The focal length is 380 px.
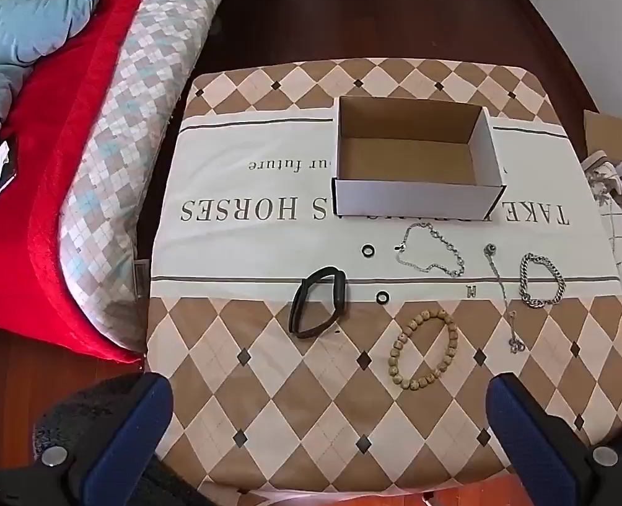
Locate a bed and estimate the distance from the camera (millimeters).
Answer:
[14,121], 510 millimeters

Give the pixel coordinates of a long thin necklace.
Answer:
[501, 289]

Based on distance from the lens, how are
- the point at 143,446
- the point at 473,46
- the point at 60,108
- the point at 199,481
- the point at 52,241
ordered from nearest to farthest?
the point at 143,446 → the point at 199,481 → the point at 52,241 → the point at 60,108 → the point at 473,46

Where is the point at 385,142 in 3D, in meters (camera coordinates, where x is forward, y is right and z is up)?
(0.466, 0.094, 0.141)

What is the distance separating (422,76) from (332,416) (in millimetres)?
483

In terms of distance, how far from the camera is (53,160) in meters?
0.443

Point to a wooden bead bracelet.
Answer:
(423, 351)

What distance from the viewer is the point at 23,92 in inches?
21.86

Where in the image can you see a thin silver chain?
[433,248]

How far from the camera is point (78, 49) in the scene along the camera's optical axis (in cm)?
56.8

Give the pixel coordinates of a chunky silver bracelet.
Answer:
(541, 279)

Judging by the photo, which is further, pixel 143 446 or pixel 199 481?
pixel 199 481

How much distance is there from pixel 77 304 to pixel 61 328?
100 mm

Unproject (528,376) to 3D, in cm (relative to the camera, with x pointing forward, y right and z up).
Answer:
(33.8, 22.7, -12.9)

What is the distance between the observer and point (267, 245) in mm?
422

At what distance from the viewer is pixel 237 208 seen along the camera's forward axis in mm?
445

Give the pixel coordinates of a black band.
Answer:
(318, 301)

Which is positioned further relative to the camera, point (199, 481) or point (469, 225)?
point (469, 225)

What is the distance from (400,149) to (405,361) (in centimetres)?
26.1

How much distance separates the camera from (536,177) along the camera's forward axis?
433 millimetres

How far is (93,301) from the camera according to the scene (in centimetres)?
45.9

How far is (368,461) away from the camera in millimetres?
322

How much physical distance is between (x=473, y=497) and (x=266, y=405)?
61.1 cm
